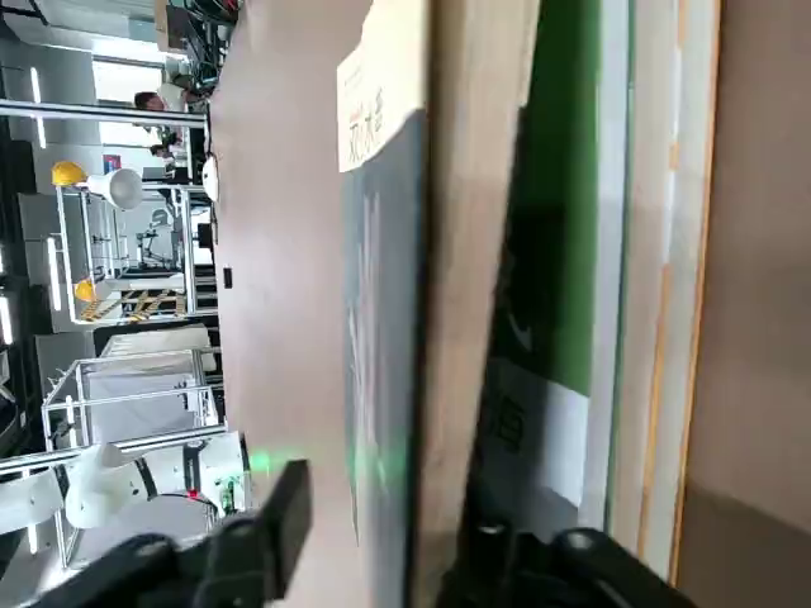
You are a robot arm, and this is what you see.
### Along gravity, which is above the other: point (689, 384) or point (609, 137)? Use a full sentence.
The one that's higher is point (609, 137).

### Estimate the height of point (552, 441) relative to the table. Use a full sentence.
Point (552, 441) is 42 mm above the table.

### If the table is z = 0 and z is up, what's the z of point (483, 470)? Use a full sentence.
Relative to the table, the height of point (483, 470) is 41 mm.

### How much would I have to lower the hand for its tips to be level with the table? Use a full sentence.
The fingertips are 77 mm off the table.

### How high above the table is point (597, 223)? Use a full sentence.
Relative to the table, the height of point (597, 223) is 42 mm.

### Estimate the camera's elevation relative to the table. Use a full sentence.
The lens's height over the table is 131 mm.

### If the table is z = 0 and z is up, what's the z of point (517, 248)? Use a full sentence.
Point (517, 248) is 42 mm above the table.

